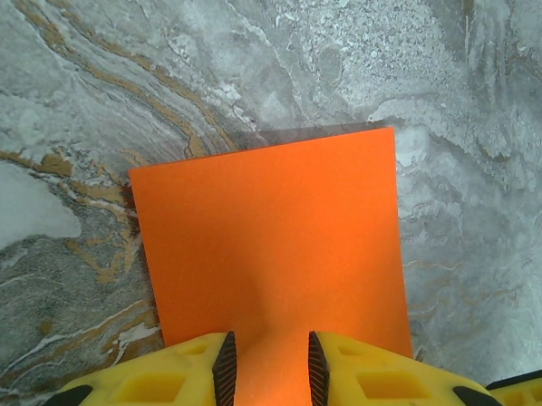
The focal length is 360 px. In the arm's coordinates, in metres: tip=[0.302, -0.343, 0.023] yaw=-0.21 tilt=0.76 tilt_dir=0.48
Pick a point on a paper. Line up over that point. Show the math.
Paper: at (266, 236)
Going straight down, the gripper lands at: (253, 342)
Gap right in the picture ~ 0.003 m
Gap up in the picture ~ 0.030 m
Picture right, in the arm's axes = (cos(yaw), sin(yaw)) = (cos(-0.21), sin(-0.21)) = (0.978, -0.208)
Picture up, in the arm's axes = (-sin(yaw), cos(yaw)) = (0.208, 0.978)
Move = gap right * picture right + gap up * picture up = 0.003 * (0.978, -0.208) + 0.030 * (0.208, 0.978) = (0.009, 0.029) m
Goal = tip + move = (0.302, -0.343) + (0.009, 0.029) = (0.311, -0.314) m
Length of the move = sqrt(0.009**2 + 0.029**2) = 0.030 m
Lined up already (within 0.02 m)? 0.030 >= 0.02, so no
